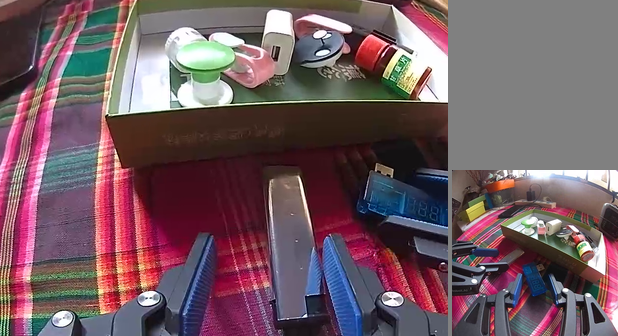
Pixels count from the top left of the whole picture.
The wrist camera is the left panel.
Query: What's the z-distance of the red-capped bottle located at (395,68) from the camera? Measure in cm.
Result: Approximately 19.3 cm
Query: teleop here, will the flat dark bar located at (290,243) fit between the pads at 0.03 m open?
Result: Yes
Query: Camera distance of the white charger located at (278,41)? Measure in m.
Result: Approximately 0.181 m
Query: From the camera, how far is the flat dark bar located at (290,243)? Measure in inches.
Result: Approximately 4.8 in
